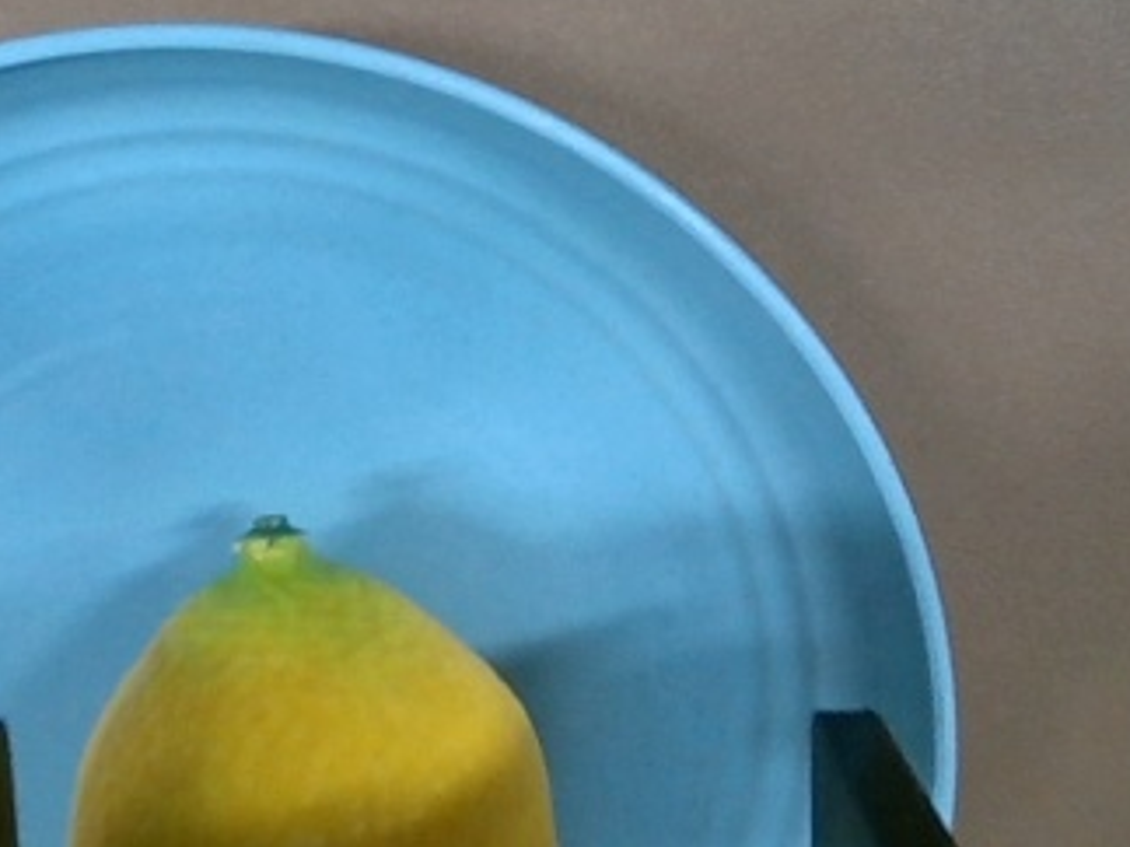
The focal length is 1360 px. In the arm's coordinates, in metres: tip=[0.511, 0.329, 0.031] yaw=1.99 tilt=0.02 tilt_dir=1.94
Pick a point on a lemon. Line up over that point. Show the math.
Lemon: pixel (316, 831)
Where the gripper would land: (415, 733)
Gap right in the image ≈ -0.010 m
Gap up in the image ≈ -0.001 m
Image right, in the arm's axes = (cos(yaw), sin(yaw)) = (cos(1.99), sin(1.99)) = (-0.407, 0.913)
Image up, in the arm's axes = (-sin(yaw), cos(yaw)) = (-0.913, -0.407)
Move = gap right * image right + gap up * image up = -0.010 * (-0.407, 0.913) + (-0.001) * (-0.913, -0.407) = (0.005, -0.009) m
New position = tip + move = (0.511, 0.329) + (0.005, -0.009) = (0.516, 0.320) m
Length of the move = sqrt(0.005^2 + (-0.009)^2) = 0.010 m
Lined up before moving (within 0.02 m)? 0.010 < 0.02, so yes
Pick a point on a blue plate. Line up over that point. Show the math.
Blue plate: pixel (537, 337)
Where the gripper would land: (415, 733)
Gap right in the image ≈ 0.016 m
Gap up in the image ≈ 0.043 m
Image right, in the arm's axes = (cos(yaw), sin(yaw)) = (cos(1.99), sin(1.99)) = (-0.407, 0.913)
Image up, in the arm's axes = (-sin(yaw), cos(yaw)) = (-0.913, -0.407)
Move = gap right * image right + gap up * image up = 0.016 * (-0.407, 0.913) + 0.043 * (-0.913, -0.407) = (-0.046, -0.003) m
New position = tip + move = (0.511, 0.329) + (-0.046, -0.003) = (0.465, 0.326) m
Length of the move = sqrt((-0.046)^2 + (-0.003)^2) = 0.046 m
Lined up before moving (within 0.02 m)? 0.046 >= 0.02, so no
